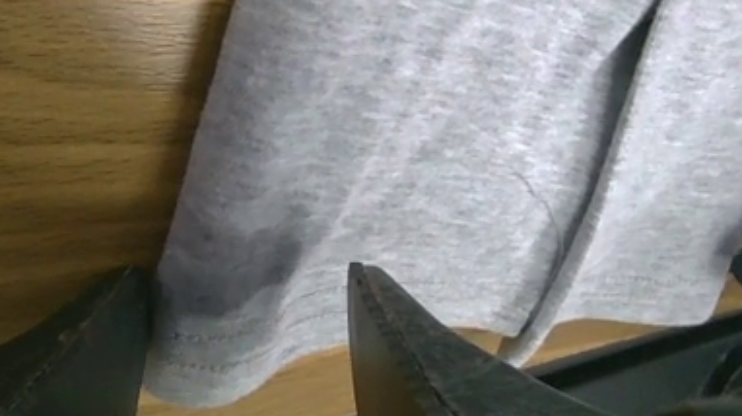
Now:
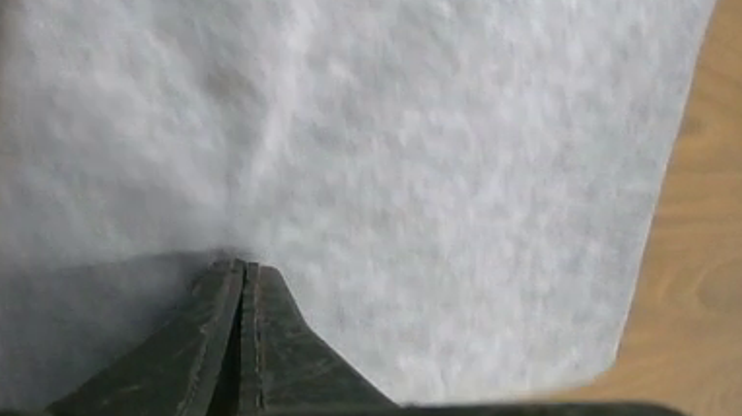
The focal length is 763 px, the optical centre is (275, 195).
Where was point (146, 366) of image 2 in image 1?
on the gripper
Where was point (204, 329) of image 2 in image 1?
on the gripper
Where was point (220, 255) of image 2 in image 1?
moved
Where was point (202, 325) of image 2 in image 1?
on the gripper
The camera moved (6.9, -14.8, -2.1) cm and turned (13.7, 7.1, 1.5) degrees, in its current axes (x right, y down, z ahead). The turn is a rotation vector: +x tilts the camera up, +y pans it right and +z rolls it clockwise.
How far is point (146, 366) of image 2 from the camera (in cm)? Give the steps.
In image 1: it moves with the camera, so can't triangulate
Depth by eye: about 9.3 cm
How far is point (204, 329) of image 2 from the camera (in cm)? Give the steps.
In image 1: it moves with the camera, so can't triangulate
Depth by eye: about 10.5 cm
